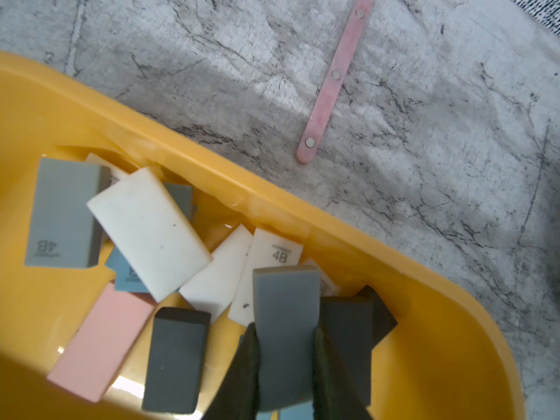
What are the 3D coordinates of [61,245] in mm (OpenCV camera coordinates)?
(-94, 14, 105)

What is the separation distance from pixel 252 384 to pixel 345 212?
10.8cm

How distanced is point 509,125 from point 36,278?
0.32 metres

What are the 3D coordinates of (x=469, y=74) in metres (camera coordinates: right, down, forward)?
(0.150, -0.100, 0.179)

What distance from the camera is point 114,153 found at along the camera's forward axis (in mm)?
117

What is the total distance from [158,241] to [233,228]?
0.148 ft

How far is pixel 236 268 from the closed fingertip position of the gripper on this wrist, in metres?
0.04

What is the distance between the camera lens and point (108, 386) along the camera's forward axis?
117 millimetres

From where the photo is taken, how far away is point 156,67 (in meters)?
0.14

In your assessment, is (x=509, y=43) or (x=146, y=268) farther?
(x=509, y=43)

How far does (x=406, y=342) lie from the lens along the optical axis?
13.1cm

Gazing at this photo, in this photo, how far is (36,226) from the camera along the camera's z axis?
0.10 metres

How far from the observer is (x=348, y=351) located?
0.359ft

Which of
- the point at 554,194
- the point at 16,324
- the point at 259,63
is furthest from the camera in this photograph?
the point at 554,194

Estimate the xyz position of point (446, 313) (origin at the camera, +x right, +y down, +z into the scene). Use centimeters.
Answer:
(7.0, 4.1, 9.8)

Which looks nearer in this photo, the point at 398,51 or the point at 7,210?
the point at 7,210

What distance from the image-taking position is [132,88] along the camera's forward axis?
0.457 feet

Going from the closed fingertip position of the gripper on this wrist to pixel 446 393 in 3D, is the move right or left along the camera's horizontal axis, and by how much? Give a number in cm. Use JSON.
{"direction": "right", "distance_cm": 7.3}

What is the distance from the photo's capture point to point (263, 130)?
149 mm

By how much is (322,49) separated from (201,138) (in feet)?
0.33

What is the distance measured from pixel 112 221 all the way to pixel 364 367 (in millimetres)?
123

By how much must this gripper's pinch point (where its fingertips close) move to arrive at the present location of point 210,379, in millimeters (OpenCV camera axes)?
(-40, 35, 31)

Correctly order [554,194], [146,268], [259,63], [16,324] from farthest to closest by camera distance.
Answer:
1. [554,194]
2. [259,63]
3. [16,324]
4. [146,268]

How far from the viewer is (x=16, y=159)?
0.11 meters

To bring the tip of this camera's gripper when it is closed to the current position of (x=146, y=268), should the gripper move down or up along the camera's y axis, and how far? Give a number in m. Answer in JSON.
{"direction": "up", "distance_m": 0.027}

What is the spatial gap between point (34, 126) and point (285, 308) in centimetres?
11.9
